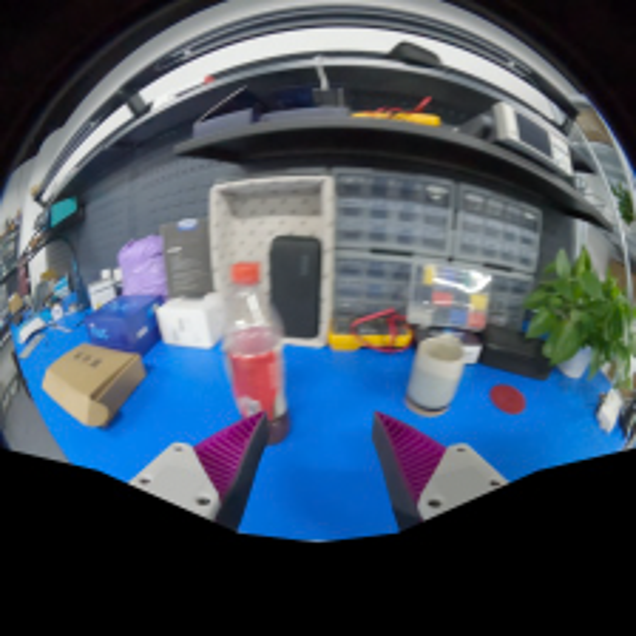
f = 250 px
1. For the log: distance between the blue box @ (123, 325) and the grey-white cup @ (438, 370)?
62.7 cm
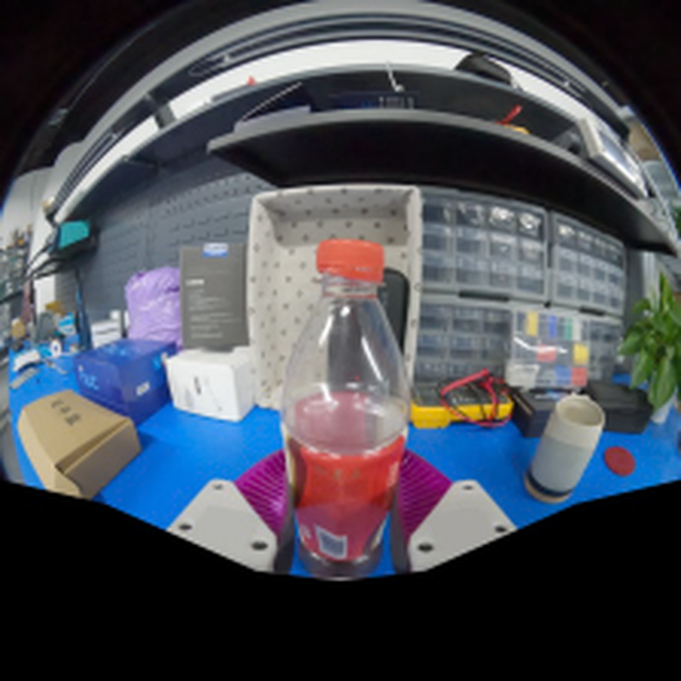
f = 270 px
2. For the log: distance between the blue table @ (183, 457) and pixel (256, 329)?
22.0 cm
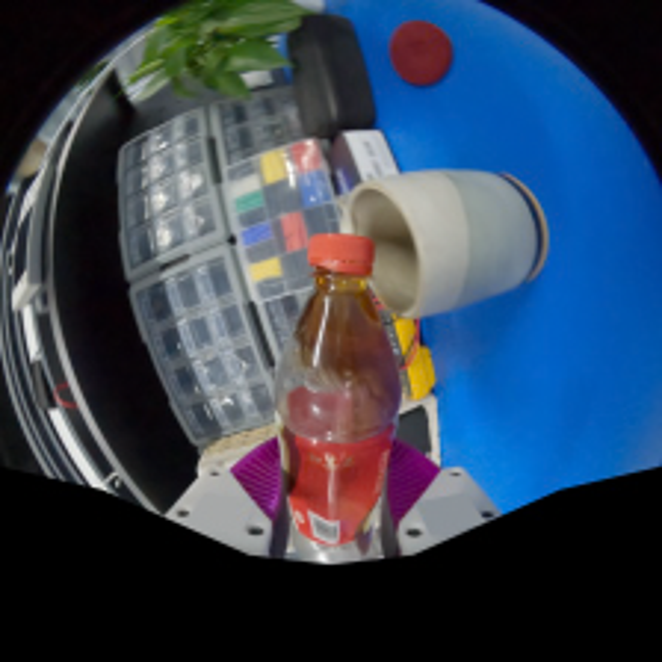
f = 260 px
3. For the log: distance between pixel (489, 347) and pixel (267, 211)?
28.6 cm
